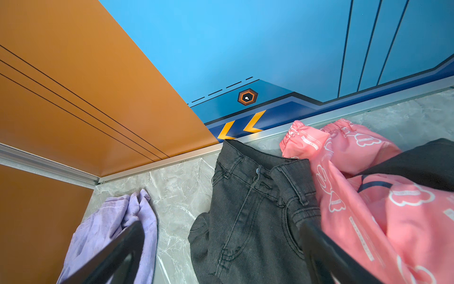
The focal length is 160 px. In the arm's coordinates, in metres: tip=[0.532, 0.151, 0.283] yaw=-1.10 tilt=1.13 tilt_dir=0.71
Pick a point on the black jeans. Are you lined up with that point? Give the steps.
Black jeans: at (253, 208)
Where the gripper would land if it went straight down: (280, 246)
Error right in the picture ≈ -0.040 m
Error up in the picture ≈ 0.058 m
Picture right, in the arm's axes = (cos(yaw), sin(yaw)) = (cos(-1.10), sin(-1.10)) = (0.454, -0.891)
Picture up, in the arm's axes = (-sin(yaw), cos(yaw)) = (0.891, 0.454)
Move = error right × picture right + error up × picture up = -0.040 × (0.454, -0.891) + 0.058 × (0.891, 0.454) = (0.034, 0.062) m
Goal = tip + move = (0.532, 0.151) + (0.034, 0.062) = (0.566, 0.213) m
Length of the move = √(0.034² + 0.062²) = 0.071 m
Lined up (within 0.02 m)? 0.071 ≥ 0.02, so no
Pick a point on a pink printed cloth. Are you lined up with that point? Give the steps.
Pink printed cloth: at (381, 208)
Where the gripper would land if it went straight down: (280, 246)
Error right in the picture ≈ 0.118 m
Error up in the picture ≈ 0.024 m
Picture right, in the arm's axes = (cos(yaw), sin(yaw)) = (cos(-1.10), sin(-1.10)) = (0.454, -0.891)
Picture up, in the arm's axes = (-sin(yaw), cos(yaw)) = (0.891, 0.454)
Move = error right × picture right + error up × picture up = 0.118 × (0.454, -0.891) + 0.024 × (0.891, 0.454) = (0.075, -0.094) m
Goal = tip + move = (0.532, 0.151) + (0.075, -0.094) = (0.607, 0.057) m
Length of the move = √(0.075² + (-0.094)²) = 0.120 m
Lined up (within 0.02 m)? 0.120 ≥ 0.02, so no
